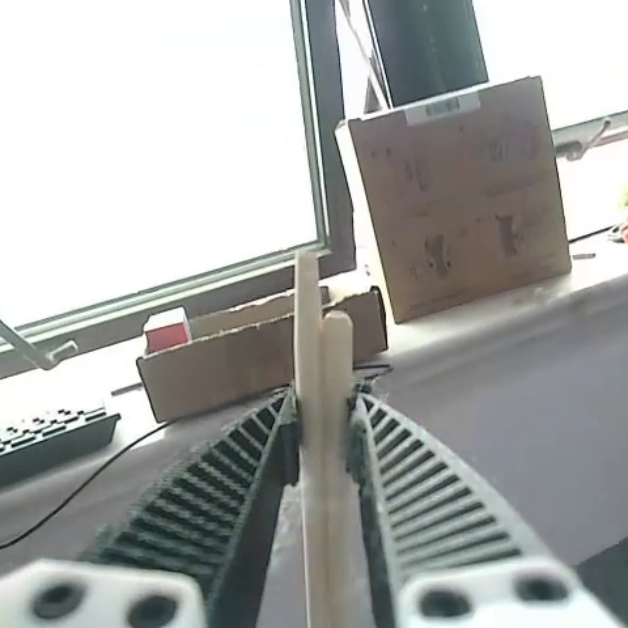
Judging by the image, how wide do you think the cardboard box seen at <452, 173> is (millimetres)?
About 183 millimeters
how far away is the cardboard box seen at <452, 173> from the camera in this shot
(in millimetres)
About 535 millimeters
